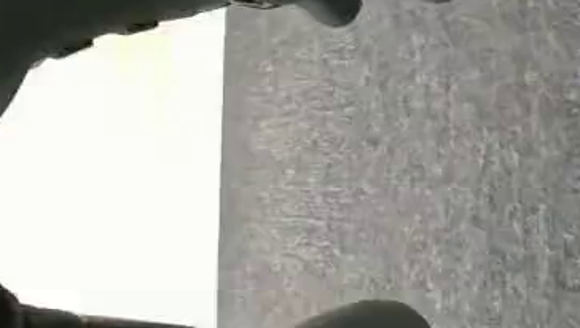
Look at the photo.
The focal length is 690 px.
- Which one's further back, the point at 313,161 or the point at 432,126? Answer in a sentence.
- In this photo, of the point at 313,161 and the point at 432,126, the more distant one is the point at 313,161.
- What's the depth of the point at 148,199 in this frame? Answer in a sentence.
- Relative to the camera, the point at 148,199 sits at a depth of 1.72 metres.
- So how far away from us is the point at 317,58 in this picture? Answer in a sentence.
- Seen from the camera, the point at 317,58 lies at a depth of 1.29 metres.
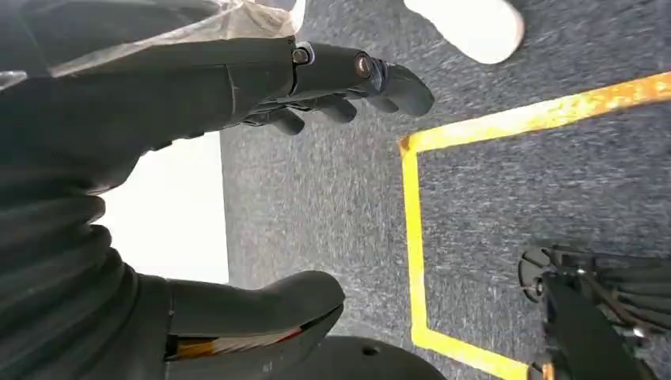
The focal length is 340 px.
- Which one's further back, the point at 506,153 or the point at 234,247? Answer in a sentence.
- In this photo, of the point at 506,153 and the point at 234,247, the more distant one is the point at 234,247.
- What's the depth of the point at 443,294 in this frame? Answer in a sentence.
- Relative to the camera, the point at 443,294 sits at a depth of 0.69 metres.
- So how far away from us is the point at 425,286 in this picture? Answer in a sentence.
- Seen from the camera, the point at 425,286 lies at a depth of 0.73 metres.
